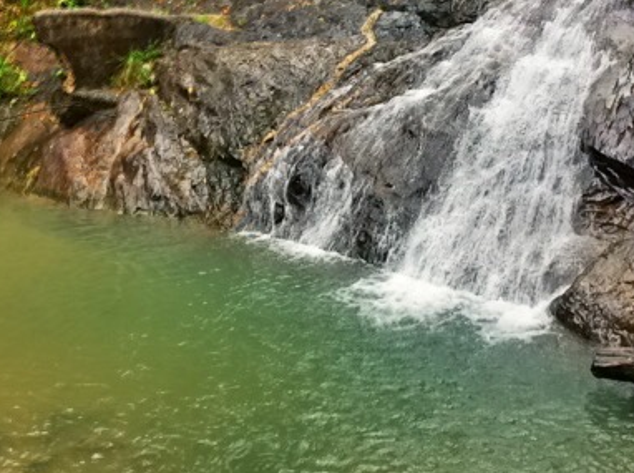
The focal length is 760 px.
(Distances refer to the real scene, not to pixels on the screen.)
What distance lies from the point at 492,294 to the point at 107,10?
7081 millimetres

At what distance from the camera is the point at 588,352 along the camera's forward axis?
574 centimetres

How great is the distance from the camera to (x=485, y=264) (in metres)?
7.06

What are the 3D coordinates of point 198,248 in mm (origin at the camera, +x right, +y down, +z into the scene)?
(-1291, 124, 8261)

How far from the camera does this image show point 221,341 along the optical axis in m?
5.96

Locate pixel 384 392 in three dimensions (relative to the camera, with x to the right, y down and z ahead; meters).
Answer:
(0.45, 1.05, 5.17)

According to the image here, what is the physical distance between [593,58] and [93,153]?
6338 millimetres

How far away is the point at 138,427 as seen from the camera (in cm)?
472

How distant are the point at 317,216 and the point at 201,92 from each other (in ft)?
8.87

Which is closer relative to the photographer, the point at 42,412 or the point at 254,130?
the point at 42,412

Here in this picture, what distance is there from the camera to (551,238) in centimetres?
694

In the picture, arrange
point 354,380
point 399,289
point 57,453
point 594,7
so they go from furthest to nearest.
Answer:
point 594,7
point 399,289
point 354,380
point 57,453

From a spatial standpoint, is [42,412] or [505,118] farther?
[505,118]

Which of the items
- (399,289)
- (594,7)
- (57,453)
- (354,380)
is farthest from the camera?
(594,7)

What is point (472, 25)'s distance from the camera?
9566 millimetres

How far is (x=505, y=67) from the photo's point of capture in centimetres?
839

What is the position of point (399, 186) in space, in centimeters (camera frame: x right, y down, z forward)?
(87, -53, 799)

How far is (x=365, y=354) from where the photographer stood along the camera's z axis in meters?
5.71

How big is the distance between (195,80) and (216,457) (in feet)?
21.8

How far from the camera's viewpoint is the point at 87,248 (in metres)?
8.14

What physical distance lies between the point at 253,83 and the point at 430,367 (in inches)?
215

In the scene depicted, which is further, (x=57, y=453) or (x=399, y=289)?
(x=399, y=289)

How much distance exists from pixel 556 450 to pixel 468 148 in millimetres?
4039
